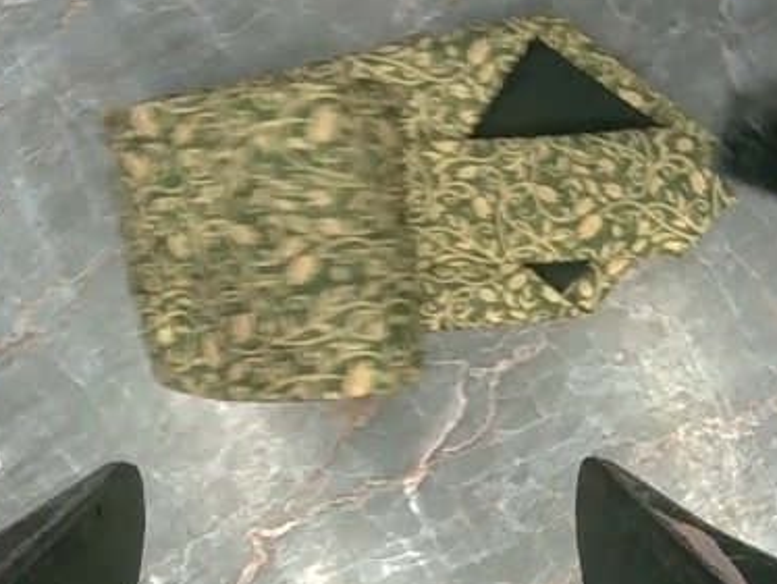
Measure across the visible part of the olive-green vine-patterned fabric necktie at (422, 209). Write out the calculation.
Actual size ≈ 7.7 cm
Endpoints: (384, 48), (451, 329)
Apparent size = √((451 − 384)² + (329 − 48)²) = 289 px
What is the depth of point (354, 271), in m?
0.182
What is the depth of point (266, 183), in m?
0.180
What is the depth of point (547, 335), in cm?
25.3
